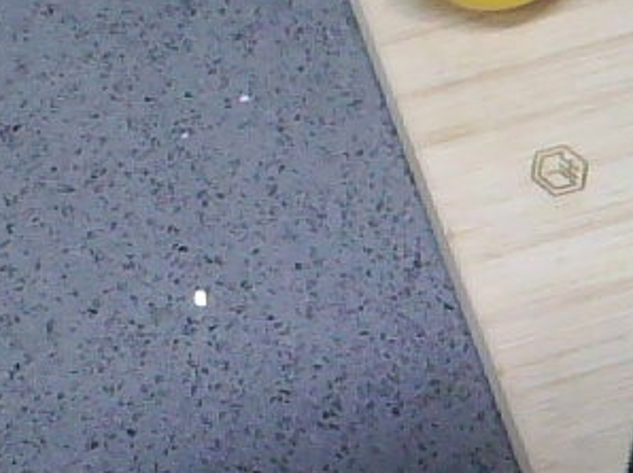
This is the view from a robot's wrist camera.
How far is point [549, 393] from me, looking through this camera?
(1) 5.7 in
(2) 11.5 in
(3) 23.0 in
(2)

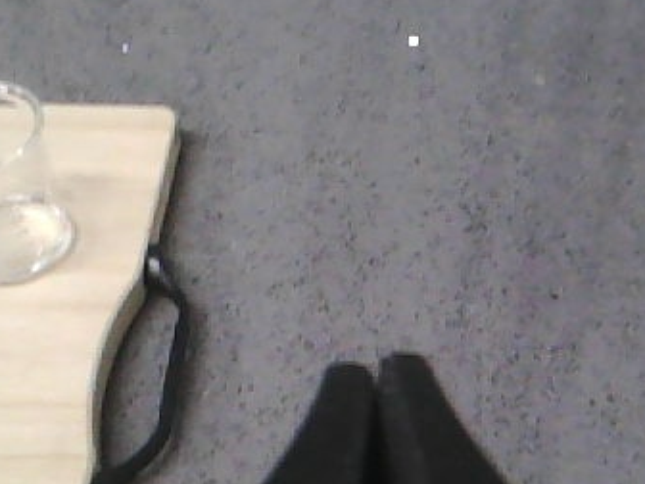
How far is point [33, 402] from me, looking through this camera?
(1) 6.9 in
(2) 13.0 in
(2)

